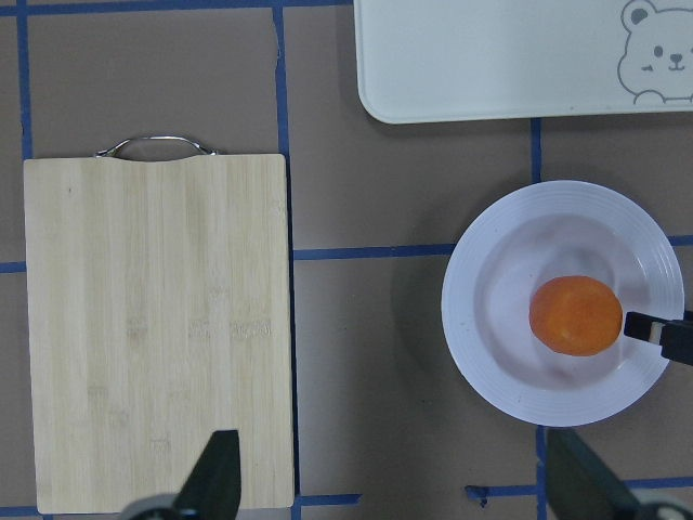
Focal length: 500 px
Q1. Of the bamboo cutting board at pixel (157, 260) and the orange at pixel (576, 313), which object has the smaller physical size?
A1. the orange

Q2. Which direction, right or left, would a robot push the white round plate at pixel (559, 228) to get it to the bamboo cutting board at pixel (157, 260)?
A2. left

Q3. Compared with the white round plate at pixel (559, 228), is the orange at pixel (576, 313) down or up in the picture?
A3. down

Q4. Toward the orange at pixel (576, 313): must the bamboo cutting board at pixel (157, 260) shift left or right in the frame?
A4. right

